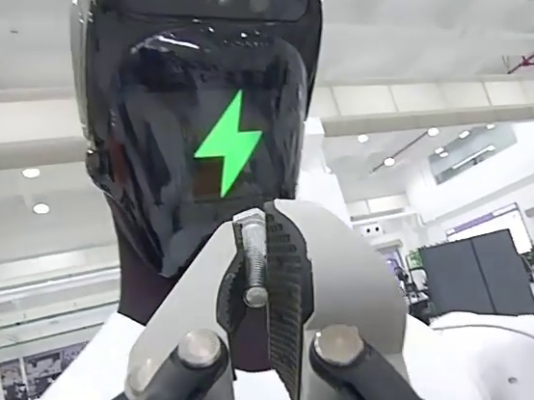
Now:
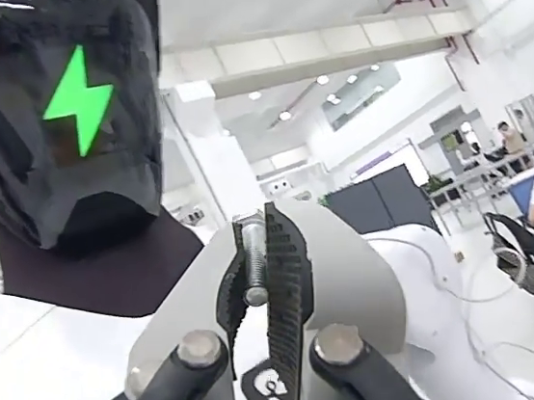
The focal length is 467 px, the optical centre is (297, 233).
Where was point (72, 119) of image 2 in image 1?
[220, 160]
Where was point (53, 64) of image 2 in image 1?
[210, 103]
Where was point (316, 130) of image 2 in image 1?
[418, 180]
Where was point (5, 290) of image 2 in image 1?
[120, 308]
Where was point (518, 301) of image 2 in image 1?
out of view
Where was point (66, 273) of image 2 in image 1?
hidden
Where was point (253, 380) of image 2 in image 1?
out of view
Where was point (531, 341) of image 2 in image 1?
out of view
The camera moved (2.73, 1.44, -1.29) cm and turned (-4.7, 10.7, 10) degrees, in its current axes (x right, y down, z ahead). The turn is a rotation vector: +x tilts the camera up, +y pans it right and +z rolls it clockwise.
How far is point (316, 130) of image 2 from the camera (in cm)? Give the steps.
Same point in image 1: (418, 180)
Lens distortion: small
With the camera's turn undone = (418, 180) rotated by (4.7, -10.7, -10) degrees = (316, 130)
Parallax in x = 316 − 316 = 0 px, too small to triangulate
Depth by eye ≈ 760.8 cm
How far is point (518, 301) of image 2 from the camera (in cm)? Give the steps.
Same point in image 1: out of view, so can't triangulate
Depth by eye ≈ 377.8 cm
